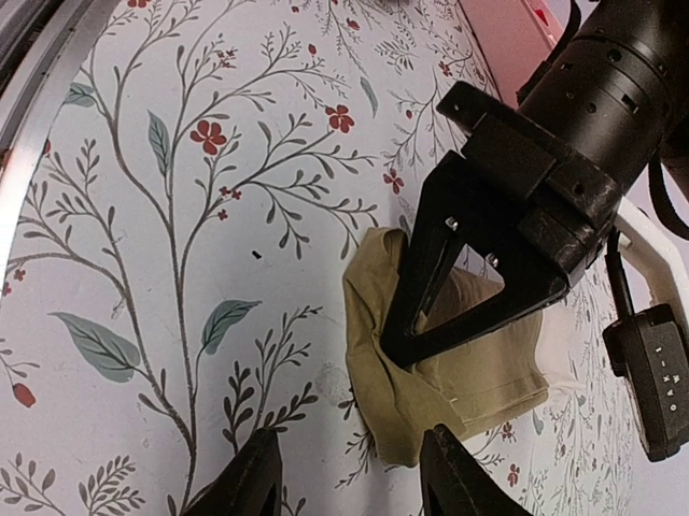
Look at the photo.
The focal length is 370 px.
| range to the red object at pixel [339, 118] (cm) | 19 |
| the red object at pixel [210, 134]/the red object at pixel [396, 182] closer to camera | red object at pixel [210, 134] |
